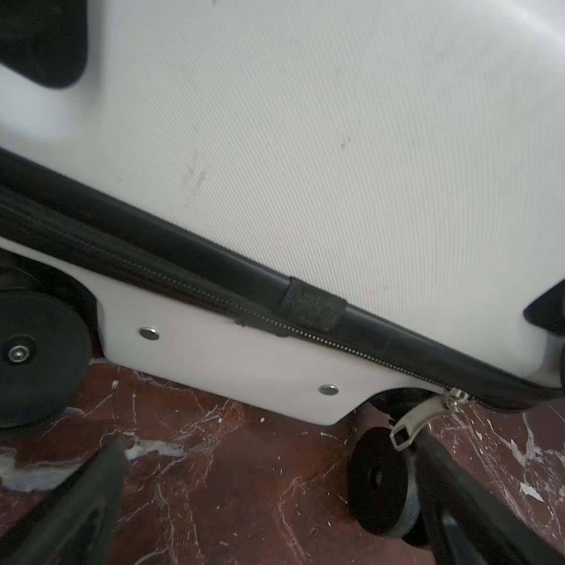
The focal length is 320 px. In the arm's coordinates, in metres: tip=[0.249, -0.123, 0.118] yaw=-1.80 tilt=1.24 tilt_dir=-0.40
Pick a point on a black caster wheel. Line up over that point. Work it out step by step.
Black caster wheel: at (12, 350)
Spot straight below the gripper: (174, 521)
Offset right in the picture: about -0.093 m
Offset up in the picture: about 0.050 m
Picture right, in the arm's axes = (cos(yaw), sin(yaw)) = (cos(-1.80), sin(-1.80)) = (-0.227, -0.974)
Picture up, in the arm's axes = (-sin(yaw), cos(yaw)) = (0.974, -0.227)
Move = offset right * picture right + offset up * picture up = -0.093 * (-0.227, -0.974) + 0.050 * (0.974, -0.227) = (0.070, 0.079) m
New position = tip + move = (0.249, -0.123) + (0.070, 0.079) = (0.319, -0.044) m
Length of the move = sqrt(0.070^2 + 0.079^2) = 0.106 m
Lined up before moving (within 0.02 m)? 0.106 >= 0.02, so no
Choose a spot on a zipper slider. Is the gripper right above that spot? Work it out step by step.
Zipper slider: at (441, 405)
Spot straight below the gripper: (174, 521)
Offset right in the picture: about 0.095 m
Offset up in the picture: about 0.034 m
Picture right, in the arm's axes = (cos(yaw), sin(yaw)) = (cos(-1.80), sin(-1.80)) = (-0.227, -0.974)
Picture up, in the arm's axes = (-sin(yaw), cos(yaw)) = (0.974, -0.227)
Move = offset right * picture right + offset up * picture up = 0.095 * (-0.227, -0.974) + 0.034 * (0.974, -0.227) = (0.012, -0.100) m
New position = tip + move = (0.249, -0.123) + (0.012, -0.100) = (0.261, -0.223) m
Length of the move = sqrt(0.012^2 + (-0.100)^2) = 0.101 m
Lined up (within 0.02 m)? 0.101 >= 0.02, so no
